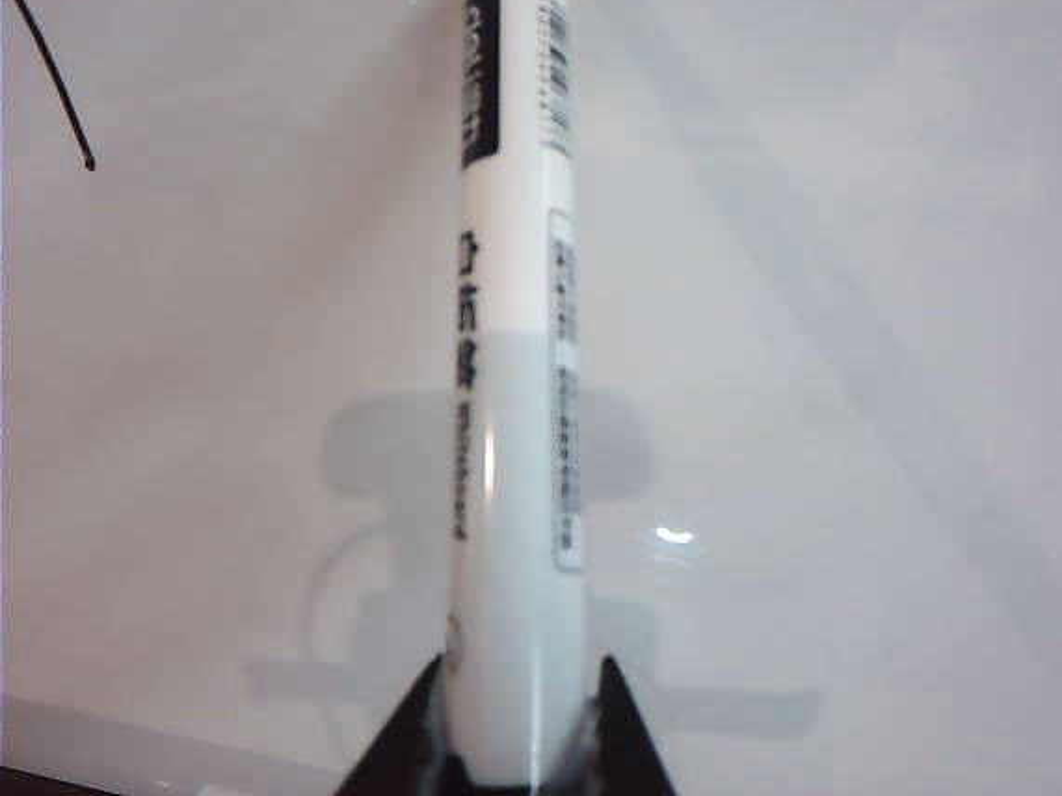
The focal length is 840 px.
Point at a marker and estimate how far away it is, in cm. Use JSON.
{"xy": [514, 694], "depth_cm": 8.5}
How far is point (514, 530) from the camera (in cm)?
9.2
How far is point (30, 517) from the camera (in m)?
0.315
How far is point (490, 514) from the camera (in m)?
0.093
